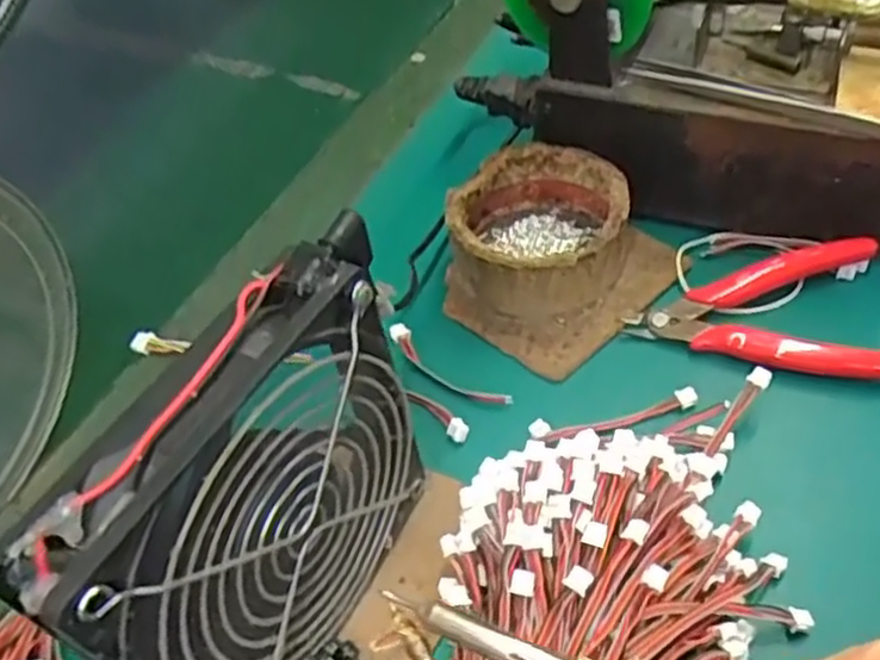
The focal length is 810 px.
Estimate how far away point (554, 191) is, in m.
0.369
